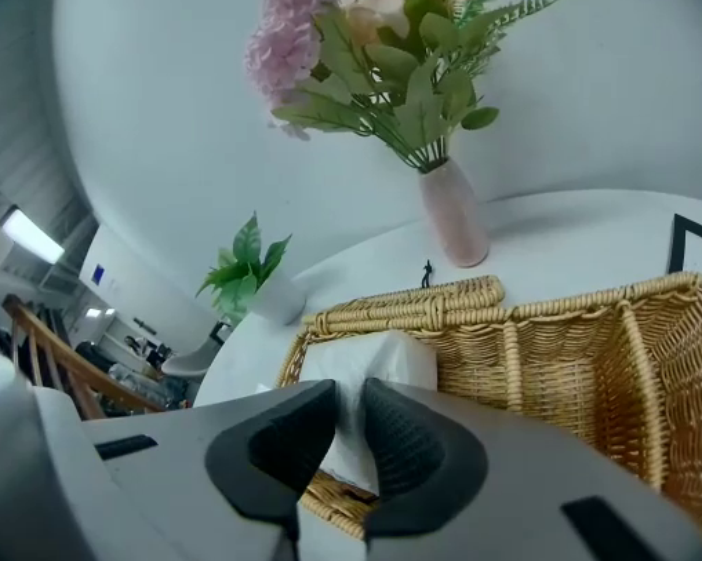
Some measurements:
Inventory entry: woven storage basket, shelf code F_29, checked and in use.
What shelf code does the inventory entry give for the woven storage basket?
The shelf code given for the woven storage basket is F_29.
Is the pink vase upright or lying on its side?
Upright
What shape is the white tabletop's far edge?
The far edge of the white tabletop is curved.
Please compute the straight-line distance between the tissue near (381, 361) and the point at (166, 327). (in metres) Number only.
3.239
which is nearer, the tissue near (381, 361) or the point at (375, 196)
tissue near (381, 361)
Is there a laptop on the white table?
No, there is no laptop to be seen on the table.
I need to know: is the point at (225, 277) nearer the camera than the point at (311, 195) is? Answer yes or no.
Yes.
